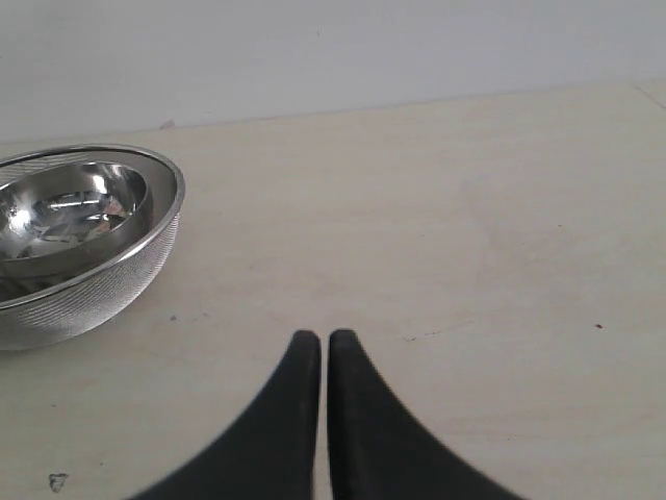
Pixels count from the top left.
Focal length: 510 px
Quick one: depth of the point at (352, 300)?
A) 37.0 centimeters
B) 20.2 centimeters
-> A
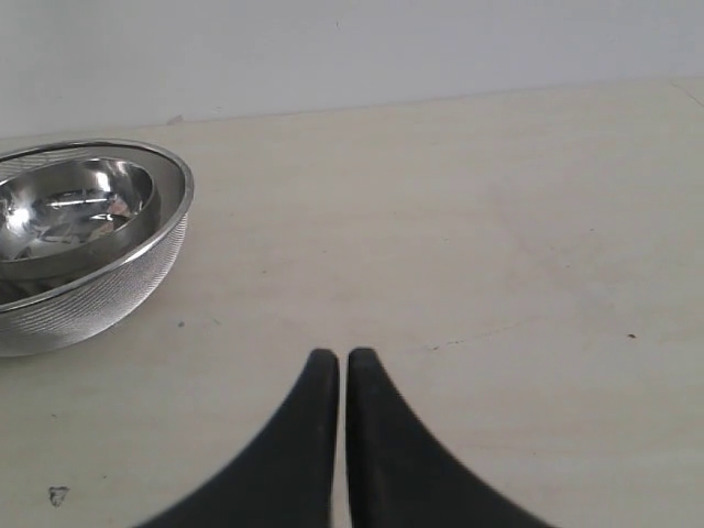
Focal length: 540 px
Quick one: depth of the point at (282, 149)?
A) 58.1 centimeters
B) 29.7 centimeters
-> A
